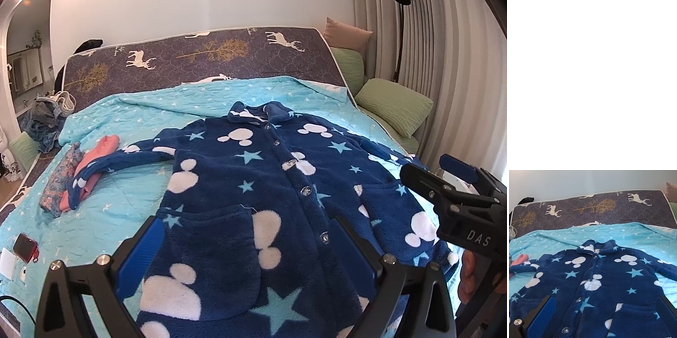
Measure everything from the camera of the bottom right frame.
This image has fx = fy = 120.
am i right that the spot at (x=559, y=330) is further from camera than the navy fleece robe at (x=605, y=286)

No

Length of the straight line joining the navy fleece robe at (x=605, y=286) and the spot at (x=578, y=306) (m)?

0.094

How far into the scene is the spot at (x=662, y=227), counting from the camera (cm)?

86.1

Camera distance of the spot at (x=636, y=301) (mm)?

238

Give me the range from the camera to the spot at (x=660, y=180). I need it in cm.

105.7

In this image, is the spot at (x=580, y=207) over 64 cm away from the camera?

Yes

